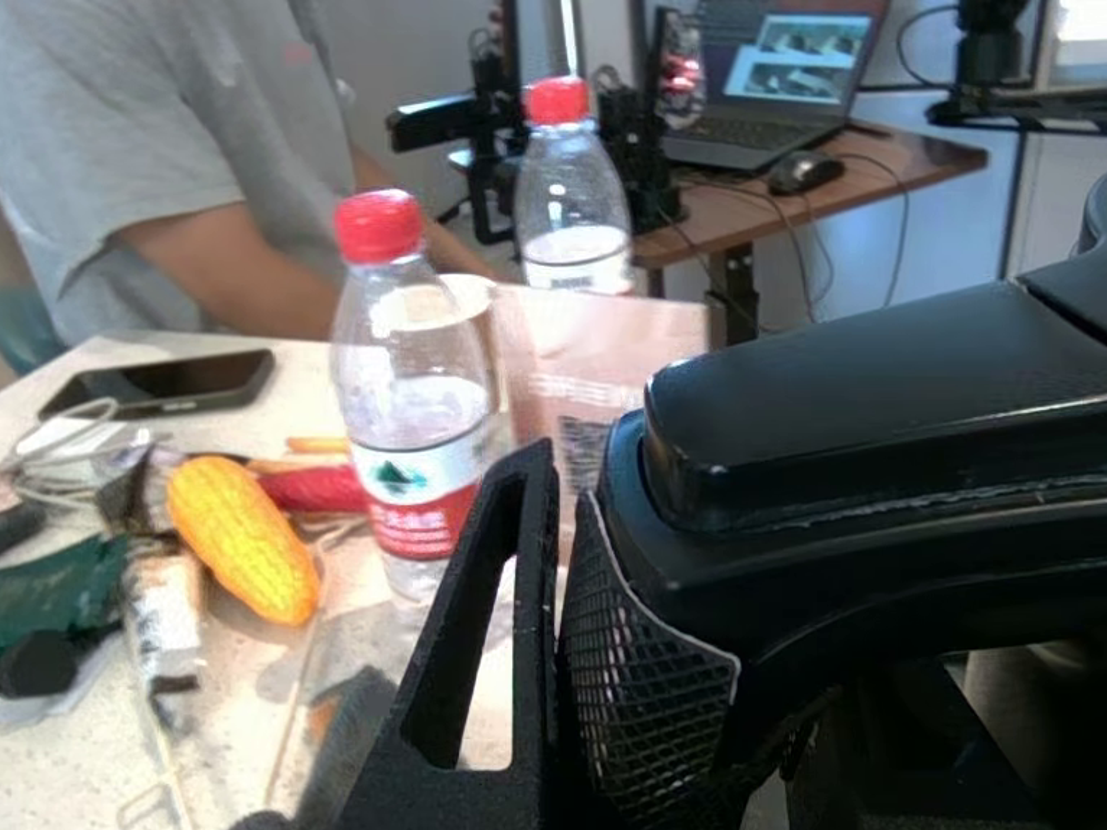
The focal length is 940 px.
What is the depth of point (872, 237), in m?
1.73
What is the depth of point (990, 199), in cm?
161.4
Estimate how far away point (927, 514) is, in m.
0.07
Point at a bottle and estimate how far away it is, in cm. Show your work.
Pixel: (410, 370)
Edges: (344, 415), (494, 378)
Size in pixels = sqrt((494 - 344)^2 + (415 - 378)^2) = 154 px
Actual size ≈ 6.4 cm
Depth = focal length * actual size / size in pixels = 940 * 6.4 / 154 = 39.1 cm
